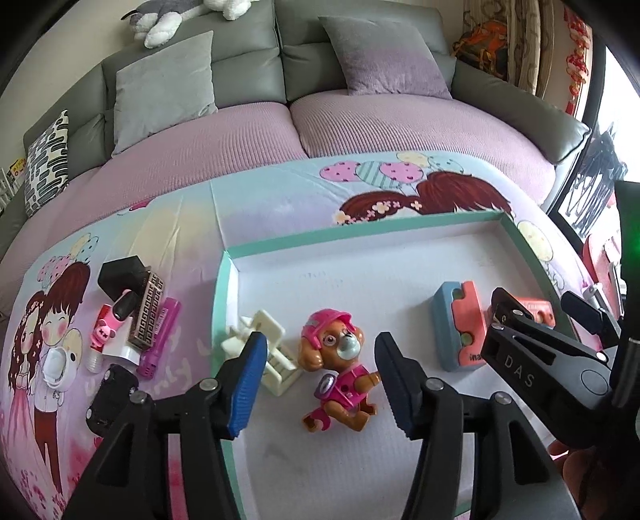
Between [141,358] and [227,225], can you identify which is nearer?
[141,358]

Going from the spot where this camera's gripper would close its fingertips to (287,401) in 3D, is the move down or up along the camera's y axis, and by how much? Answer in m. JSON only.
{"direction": "down", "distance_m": 0.053}

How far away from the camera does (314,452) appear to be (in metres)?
0.133

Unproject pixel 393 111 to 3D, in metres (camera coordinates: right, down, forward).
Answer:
(0.182, -0.400, 0.483)

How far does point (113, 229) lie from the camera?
0.293 m

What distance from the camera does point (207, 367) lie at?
17.5cm

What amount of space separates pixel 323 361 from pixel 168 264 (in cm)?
20.6

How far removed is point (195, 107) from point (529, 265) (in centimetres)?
88.5

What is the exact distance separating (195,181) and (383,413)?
1.402 ft

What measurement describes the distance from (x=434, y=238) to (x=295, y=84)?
83.7cm

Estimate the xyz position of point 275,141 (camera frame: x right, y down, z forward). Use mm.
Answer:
(-87, -273, 441)

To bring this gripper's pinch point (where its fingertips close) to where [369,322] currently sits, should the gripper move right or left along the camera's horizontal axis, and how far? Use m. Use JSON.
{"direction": "right", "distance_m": 0.039}

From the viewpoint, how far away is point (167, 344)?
187mm

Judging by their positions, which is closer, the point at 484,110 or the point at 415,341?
the point at 415,341

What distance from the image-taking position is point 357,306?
0.637ft

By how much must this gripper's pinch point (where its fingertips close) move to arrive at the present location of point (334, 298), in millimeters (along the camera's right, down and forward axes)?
(13, -16, 69)

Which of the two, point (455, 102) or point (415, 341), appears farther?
point (455, 102)

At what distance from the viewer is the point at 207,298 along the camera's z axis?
21.2cm

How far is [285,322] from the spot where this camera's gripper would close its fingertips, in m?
0.065

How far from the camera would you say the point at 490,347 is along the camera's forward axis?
0.344ft

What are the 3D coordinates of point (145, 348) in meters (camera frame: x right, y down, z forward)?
(-0.154, 0.064, 0.171)

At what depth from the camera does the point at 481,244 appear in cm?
22.1

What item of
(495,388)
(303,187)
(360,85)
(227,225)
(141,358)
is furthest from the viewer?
(360,85)

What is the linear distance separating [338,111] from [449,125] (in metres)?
0.276

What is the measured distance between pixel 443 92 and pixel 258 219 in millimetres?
875

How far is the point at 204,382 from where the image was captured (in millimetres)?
76

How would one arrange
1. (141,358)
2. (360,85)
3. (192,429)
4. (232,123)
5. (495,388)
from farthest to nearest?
(360,85)
(232,123)
(141,358)
(495,388)
(192,429)
